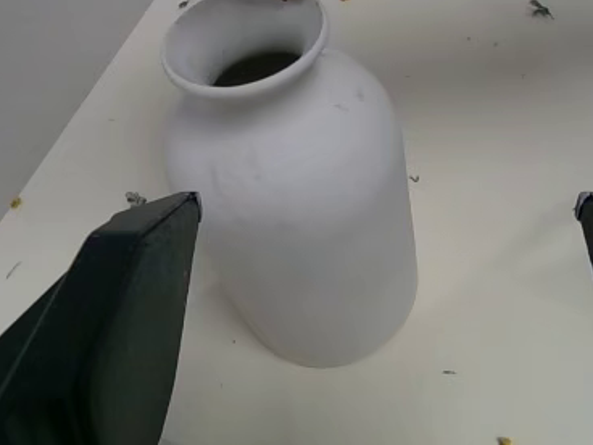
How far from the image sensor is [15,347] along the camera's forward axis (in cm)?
6.9

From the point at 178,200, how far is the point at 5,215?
0.269 metres

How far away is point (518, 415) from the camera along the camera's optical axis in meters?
0.228

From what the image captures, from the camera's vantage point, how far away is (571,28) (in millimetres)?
328

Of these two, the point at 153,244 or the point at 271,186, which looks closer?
the point at 153,244

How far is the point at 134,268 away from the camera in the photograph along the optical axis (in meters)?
0.076

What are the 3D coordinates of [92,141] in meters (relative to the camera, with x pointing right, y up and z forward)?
(-0.112, 0.046, 0.356)

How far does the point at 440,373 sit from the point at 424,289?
0.036 m

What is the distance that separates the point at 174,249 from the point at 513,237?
0.673ft

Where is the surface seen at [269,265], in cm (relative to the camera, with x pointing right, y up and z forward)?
(-0.8, -1.3, 19.4)

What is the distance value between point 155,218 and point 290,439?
17.2 cm

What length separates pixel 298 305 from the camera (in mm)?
212

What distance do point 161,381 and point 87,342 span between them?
22 millimetres

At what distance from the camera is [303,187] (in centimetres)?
17.2

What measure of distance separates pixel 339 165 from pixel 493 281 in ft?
0.380

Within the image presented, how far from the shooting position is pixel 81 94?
1.250 ft

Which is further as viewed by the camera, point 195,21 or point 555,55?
point 555,55

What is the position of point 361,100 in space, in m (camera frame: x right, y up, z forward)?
(0.019, 0.035, 0.179)

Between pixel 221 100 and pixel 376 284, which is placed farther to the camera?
pixel 376 284

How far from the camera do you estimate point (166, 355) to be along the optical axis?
9.0cm

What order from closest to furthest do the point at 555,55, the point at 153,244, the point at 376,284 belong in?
the point at 153,244
the point at 376,284
the point at 555,55

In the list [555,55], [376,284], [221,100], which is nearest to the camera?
[221,100]

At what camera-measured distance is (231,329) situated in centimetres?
27.1
